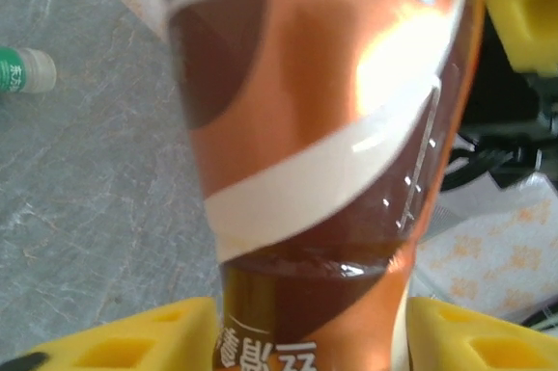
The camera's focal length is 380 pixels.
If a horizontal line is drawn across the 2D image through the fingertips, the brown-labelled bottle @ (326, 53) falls above it.
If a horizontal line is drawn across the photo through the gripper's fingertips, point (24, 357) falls below it.
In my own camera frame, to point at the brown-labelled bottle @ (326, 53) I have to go up.
